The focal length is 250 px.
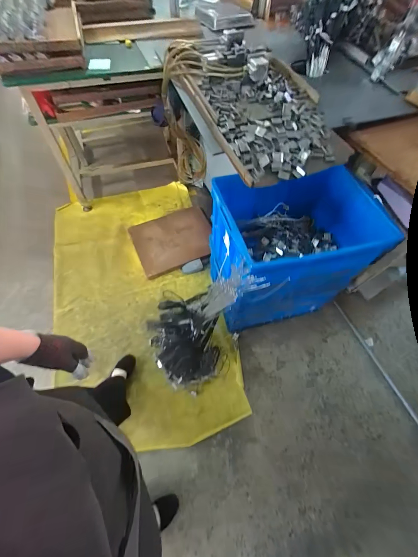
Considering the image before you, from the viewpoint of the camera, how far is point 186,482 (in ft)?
3.331

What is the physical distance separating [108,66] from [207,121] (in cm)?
68.6

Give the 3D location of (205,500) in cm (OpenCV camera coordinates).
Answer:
(-1.5, 88.8, 98.3)

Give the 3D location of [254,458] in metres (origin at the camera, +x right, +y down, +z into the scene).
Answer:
(0.192, 0.762, 1.042)

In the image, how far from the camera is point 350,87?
3.477ft

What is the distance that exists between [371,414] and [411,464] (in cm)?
20.9

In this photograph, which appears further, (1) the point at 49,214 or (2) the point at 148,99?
(1) the point at 49,214

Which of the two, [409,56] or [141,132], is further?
[141,132]

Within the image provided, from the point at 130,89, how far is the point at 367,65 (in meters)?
1.118

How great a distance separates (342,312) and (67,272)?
161.1cm

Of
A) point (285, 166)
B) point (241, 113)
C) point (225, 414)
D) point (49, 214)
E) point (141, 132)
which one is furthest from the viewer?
point (141, 132)

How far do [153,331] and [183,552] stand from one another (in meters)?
0.839

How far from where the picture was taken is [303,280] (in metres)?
0.915

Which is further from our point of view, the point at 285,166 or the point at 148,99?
the point at 148,99

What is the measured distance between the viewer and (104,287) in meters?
1.417

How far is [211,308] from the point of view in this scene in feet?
2.970

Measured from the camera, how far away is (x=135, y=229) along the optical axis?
158.5 centimetres

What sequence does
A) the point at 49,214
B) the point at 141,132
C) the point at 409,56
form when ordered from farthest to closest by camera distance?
the point at 141,132, the point at 49,214, the point at 409,56

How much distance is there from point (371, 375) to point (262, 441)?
0.636m

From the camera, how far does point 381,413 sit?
1132mm

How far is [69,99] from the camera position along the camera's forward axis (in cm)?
113.7

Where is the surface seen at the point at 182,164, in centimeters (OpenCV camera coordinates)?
(-17.4, -74.9, 161.3)

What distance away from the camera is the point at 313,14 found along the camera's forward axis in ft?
4.002
